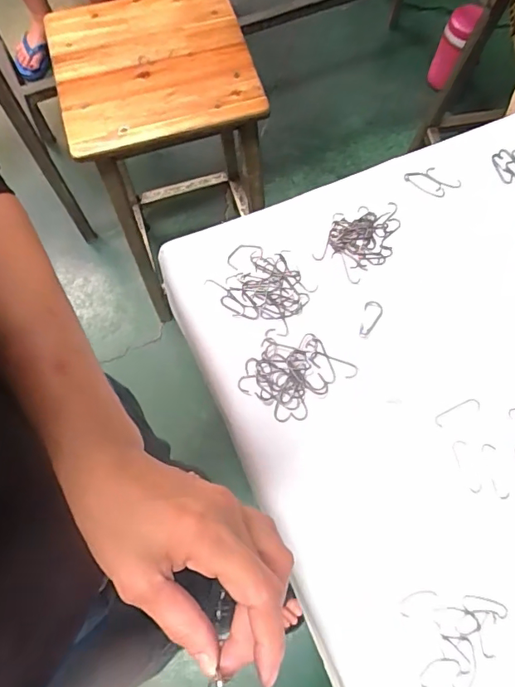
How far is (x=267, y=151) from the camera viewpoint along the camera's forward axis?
4.994 feet

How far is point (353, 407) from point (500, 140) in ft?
1.077

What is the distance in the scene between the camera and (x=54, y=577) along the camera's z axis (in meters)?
0.308

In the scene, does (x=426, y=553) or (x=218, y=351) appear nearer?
(x=426, y=553)

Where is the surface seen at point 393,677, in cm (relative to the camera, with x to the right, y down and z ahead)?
(10.0, 24.6, 35.6)

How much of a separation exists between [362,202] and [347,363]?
0.167 metres

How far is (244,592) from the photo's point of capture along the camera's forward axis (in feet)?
0.692

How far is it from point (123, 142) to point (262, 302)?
16.99 inches

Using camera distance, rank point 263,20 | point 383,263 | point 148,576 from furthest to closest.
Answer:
point 263,20 > point 383,263 > point 148,576

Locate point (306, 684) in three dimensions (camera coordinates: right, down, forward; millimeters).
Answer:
(105, 730, 1035)

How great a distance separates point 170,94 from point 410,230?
0.462 m

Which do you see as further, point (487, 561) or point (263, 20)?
point (263, 20)

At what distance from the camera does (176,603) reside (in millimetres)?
231

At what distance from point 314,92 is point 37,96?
82.9cm

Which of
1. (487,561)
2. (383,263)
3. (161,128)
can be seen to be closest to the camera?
(487,561)

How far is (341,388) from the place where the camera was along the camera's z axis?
0.425 meters

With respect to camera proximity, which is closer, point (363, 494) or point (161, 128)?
point (363, 494)

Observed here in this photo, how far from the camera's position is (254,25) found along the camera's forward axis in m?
1.186

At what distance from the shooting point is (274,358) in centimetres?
43.1

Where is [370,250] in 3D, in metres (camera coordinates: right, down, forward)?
(0.109, -0.089, 0.468)

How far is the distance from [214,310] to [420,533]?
25.6cm

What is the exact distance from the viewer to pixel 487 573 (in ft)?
1.240

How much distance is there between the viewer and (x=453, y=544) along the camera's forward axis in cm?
38.5
